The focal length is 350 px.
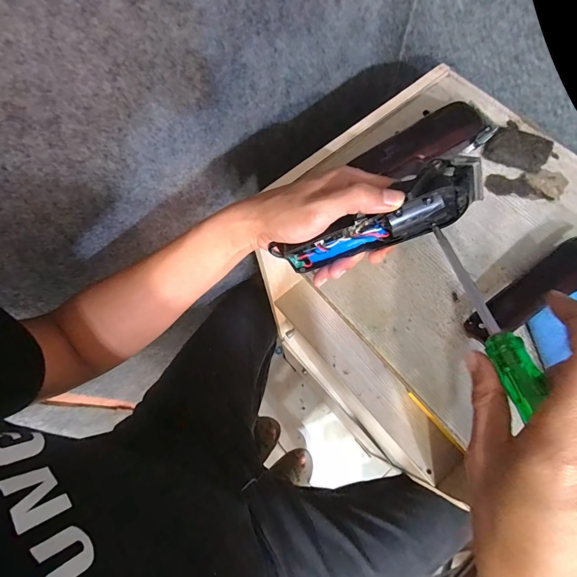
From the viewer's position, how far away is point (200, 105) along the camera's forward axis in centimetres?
39.4

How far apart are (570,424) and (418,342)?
6.13 inches

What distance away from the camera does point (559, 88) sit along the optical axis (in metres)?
0.371

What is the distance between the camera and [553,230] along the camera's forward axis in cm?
33.4

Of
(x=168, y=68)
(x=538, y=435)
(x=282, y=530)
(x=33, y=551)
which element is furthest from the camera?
(x=282, y=530)

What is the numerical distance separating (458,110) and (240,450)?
56.3cm

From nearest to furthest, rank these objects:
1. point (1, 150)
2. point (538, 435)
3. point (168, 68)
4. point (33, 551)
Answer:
point (538, 435) < point (33, 551) < point (1, 150) < point (168, 68)

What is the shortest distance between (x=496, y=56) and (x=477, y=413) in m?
0.407

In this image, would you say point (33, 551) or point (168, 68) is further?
point (168, 68)

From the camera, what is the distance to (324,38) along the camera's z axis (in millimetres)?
455

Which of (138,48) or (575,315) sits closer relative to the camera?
(575,315)

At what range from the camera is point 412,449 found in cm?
51.9

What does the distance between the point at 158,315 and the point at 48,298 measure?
193 millimetres

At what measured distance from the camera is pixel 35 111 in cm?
29.4

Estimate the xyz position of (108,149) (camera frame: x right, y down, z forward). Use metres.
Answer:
(-0.188, -0.146, 0.364)

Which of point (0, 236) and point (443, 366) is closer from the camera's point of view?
point (443, 366)

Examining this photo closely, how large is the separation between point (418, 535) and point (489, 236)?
478 millimetres

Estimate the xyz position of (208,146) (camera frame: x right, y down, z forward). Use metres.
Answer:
(-0.103, -0.182, 0.446)

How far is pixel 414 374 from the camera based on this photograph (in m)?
0.300

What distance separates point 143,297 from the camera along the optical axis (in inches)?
13.74

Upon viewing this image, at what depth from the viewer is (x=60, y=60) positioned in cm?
28.0

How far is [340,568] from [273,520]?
0.118m

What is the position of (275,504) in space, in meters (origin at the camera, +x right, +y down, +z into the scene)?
(-0.019, 0.322, 0.518)
